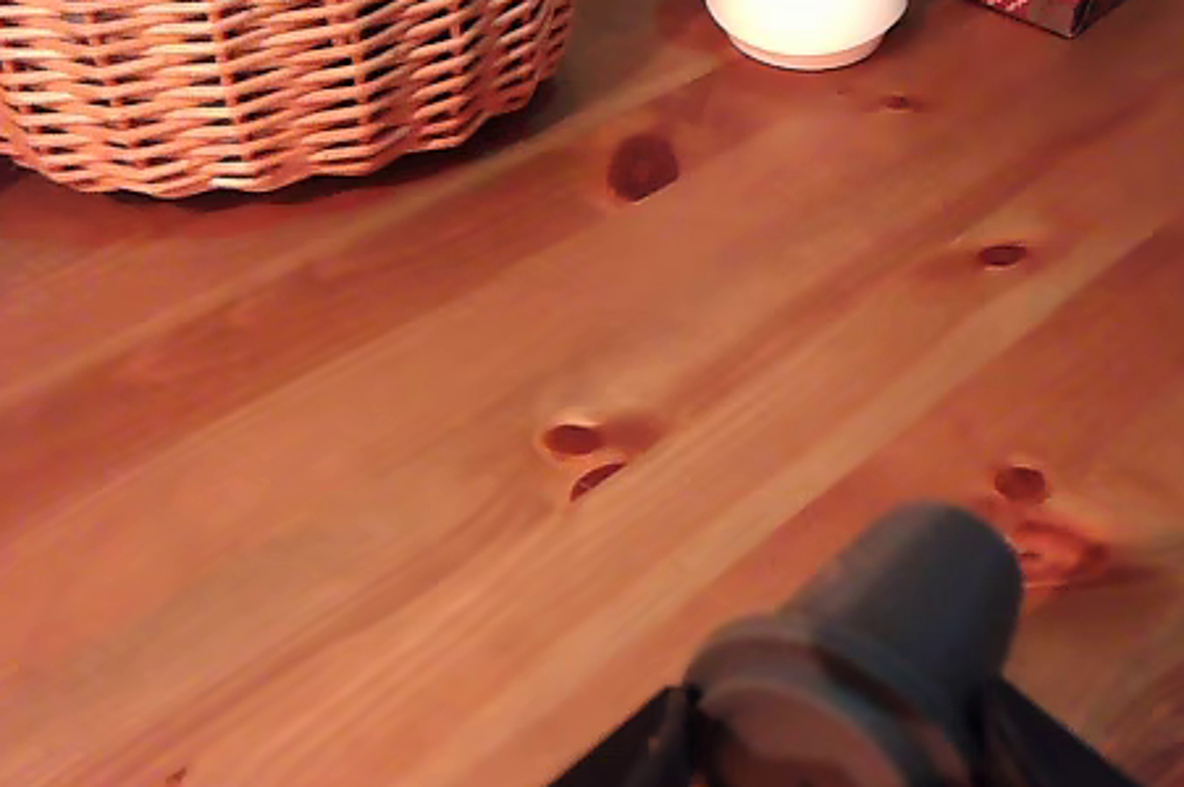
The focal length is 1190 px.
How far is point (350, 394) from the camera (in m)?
0.346
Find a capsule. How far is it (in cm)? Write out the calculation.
Pixel: (859, 699)
Opposite edges: (690, 666), (974, 720)
Apparent span = sqrt((974 - 690)**2 + (720 - 666)**2) = 289 px
Real span ~ 3.0 cm
Depth = focal length * real span / apparent span = 1190 * 3.0 / 289 = 12.4 cm
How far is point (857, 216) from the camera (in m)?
0.416
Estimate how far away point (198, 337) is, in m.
0.360
